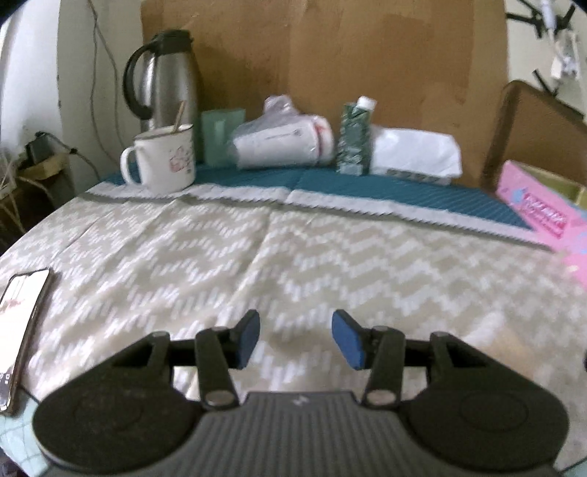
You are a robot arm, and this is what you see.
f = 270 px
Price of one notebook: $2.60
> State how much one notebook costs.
$2.60
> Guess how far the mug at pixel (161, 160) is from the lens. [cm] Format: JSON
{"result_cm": 30.3}
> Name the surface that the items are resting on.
A table with a patterned cloth
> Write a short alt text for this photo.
A gripper faces a cloth-covered table with a mug, a steel jug and wrapped packs along the back.
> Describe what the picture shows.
Black gripper fingers with blue tips reach over a zigzag-patterned cloth, with a white mug, a steel jug, a green cup and several packages at the back and a phone-like device at the left.
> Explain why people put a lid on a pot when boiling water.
A lid traps heat and steam, so the water boils sooner.
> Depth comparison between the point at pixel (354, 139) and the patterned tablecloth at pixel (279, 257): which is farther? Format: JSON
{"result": "point at pixel (354, 139)"}
